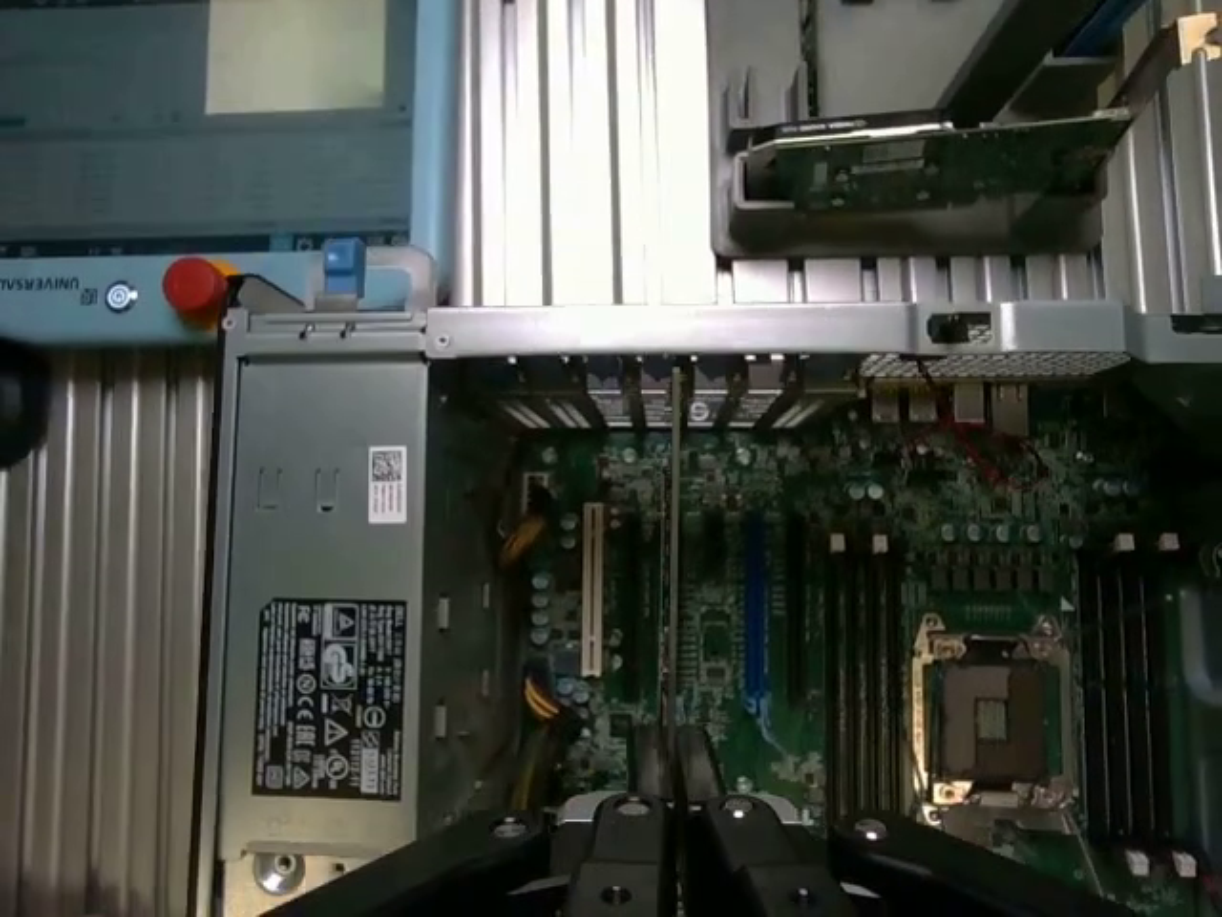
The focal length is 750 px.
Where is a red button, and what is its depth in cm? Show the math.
Location: (193, 285)
Edges: (175, 309), (215, 268)
Span in the image = √((215 − 175)² + (309 − 268)²) = 57 px
Real span ≈ 2.9 cm
Depth = focal length × real span ÷ span in the image = 750 × 2.9 ÷ 57 = 38.2 cm
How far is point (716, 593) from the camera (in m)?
0.39
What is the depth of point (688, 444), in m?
0.39
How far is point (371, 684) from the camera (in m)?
0.24
